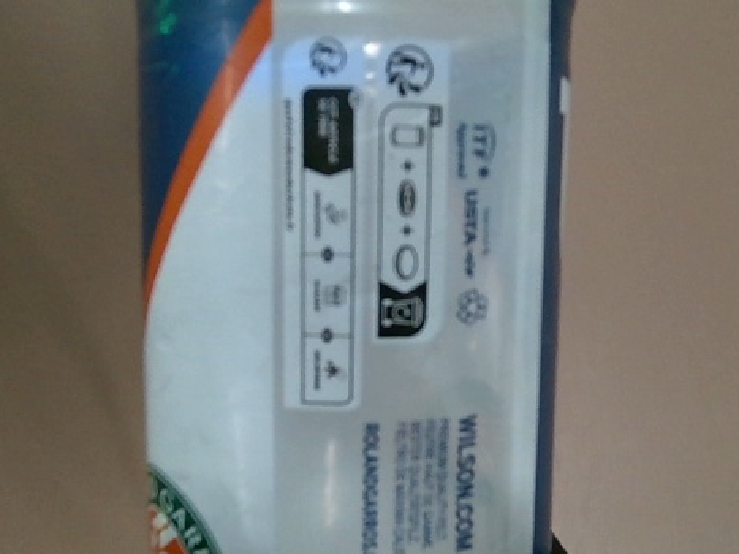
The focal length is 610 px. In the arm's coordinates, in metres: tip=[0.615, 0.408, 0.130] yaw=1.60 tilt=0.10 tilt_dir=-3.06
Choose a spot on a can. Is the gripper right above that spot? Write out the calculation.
Can: pixel (355, 70)
Spot straight below the gripper: (390, 413)
Error right in the image ≈ 0.004 m
Error up in the image ≈ 0.090 m
Image right, in the arm's axes = (cos(yaw), sin(yaw)) = (cos(1.60), sin(1.60)) = (-0.029, 1.000)
Image up, in the arm's axes = (-sin(yaw), cos(yaw)) = (-1.000, -0.029)
Move = error right · image right + error up · image up = 0.004 · (-0.029, 1.000) + 0.090 · (-1.000, -0.029) = (-0.090, 0.001) m
Target = tip + move = (0.615, 0.408) + (-0.090, 0.001) = (0.525, 0.409) m
Distance to move = √((-0.090)² + 0.001²) = 0.090 m
Lined up (within 0.02 m)? 0.090 ≥ 0.02, so no
